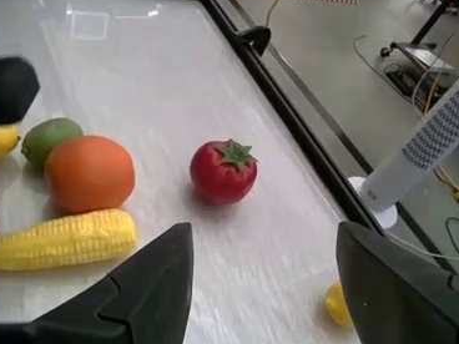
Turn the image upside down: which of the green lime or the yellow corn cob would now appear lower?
the green lime
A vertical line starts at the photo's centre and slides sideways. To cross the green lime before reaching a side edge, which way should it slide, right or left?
left
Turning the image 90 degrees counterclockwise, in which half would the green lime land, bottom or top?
bottom
